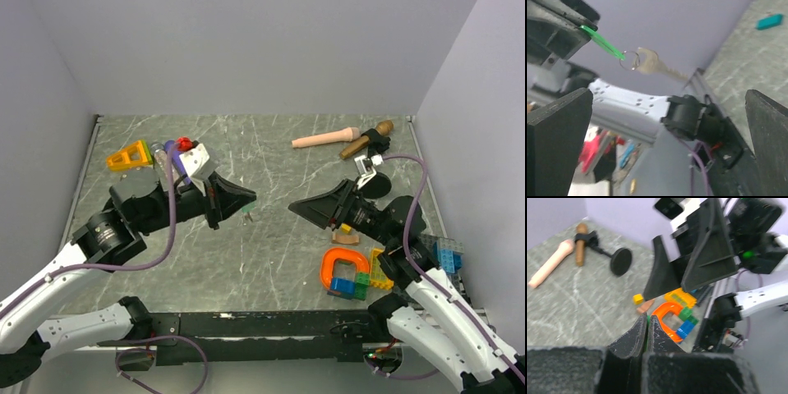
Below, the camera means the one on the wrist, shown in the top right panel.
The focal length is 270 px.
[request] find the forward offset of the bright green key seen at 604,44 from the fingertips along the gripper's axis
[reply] Roughly 6.5 centimeters ahead of the tips.
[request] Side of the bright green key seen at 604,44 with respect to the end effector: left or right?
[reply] Pretty sure it's left.
